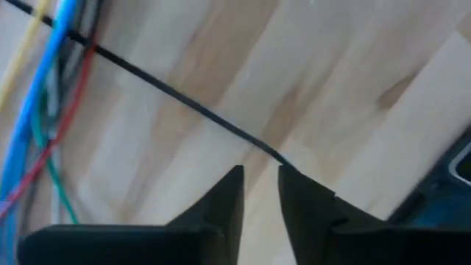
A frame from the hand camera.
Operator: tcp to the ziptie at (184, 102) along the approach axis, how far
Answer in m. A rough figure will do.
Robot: Estimated 0.02 m.
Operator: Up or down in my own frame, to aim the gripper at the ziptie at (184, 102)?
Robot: It's up.
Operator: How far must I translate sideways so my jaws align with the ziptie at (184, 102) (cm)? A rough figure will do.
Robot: About 4 cm left.
